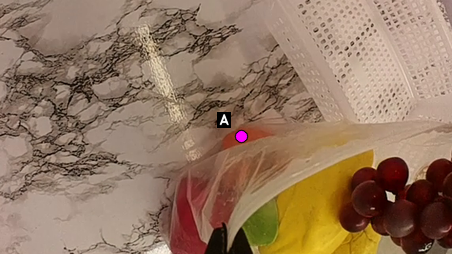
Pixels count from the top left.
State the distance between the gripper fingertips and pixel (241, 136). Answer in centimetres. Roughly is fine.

19

